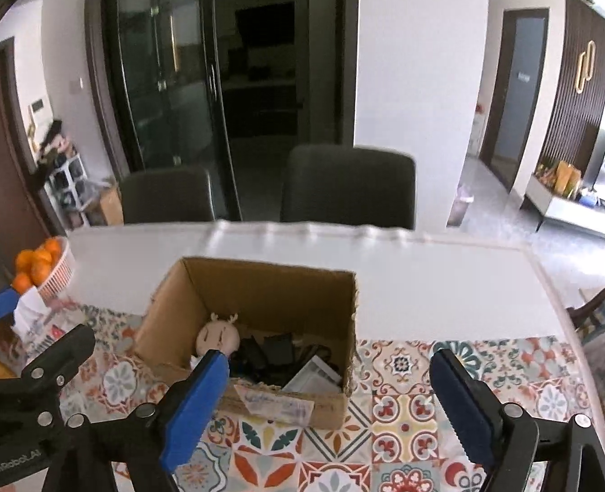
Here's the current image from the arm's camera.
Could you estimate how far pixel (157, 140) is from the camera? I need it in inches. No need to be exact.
63
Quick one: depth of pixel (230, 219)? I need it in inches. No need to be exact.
76
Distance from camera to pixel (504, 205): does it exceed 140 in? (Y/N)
N.
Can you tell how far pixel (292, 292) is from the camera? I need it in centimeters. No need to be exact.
36
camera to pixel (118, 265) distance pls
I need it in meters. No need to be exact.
0.61
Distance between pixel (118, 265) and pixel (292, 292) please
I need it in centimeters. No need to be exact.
53
